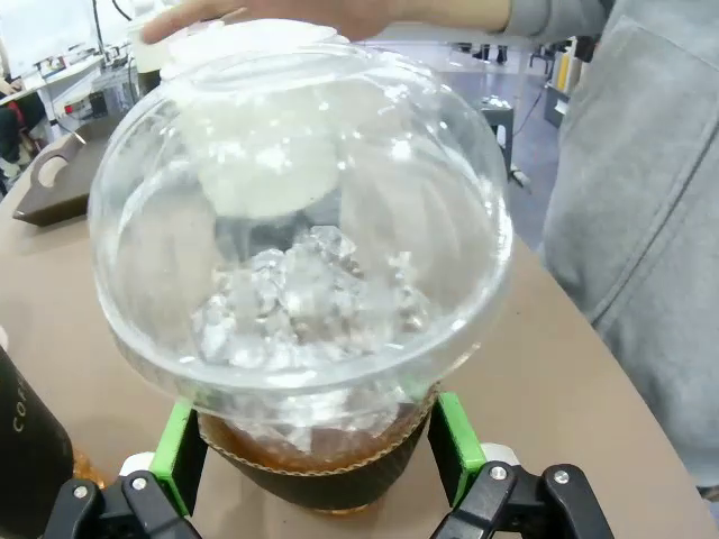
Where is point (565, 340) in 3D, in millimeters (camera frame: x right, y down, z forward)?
(134, 39, 240)

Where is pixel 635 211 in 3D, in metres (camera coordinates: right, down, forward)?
(0.193, -0.049, 0.237)

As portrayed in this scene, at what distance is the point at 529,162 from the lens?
239.6cm

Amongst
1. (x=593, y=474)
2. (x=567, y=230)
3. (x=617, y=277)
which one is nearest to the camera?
(x=593, y=474)

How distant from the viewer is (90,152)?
0.484 metres

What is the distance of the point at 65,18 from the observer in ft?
4.620

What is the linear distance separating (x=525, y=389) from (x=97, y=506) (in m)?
0.214

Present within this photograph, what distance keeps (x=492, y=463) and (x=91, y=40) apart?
8.535ft

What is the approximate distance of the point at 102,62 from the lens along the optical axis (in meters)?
1.771

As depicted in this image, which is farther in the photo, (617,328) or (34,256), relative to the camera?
(34,256)

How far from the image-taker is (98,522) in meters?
0.068

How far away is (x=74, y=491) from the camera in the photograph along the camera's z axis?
0.069 m

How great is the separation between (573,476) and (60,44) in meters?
2.511

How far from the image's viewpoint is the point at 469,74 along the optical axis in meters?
3.937

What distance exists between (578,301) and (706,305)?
129 mm

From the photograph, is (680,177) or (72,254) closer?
(680,177)

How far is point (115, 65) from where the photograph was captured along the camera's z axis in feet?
5.873

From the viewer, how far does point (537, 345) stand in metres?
0.239

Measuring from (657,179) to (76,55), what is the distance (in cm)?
253.0

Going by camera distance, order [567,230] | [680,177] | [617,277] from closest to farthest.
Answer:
[680,177], [617,277], [567,230]

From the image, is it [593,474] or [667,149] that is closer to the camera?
[593,474]

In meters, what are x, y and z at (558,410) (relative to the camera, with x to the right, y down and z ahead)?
(0.112, 0.073, 0.204)

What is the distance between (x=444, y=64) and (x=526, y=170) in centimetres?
267.0
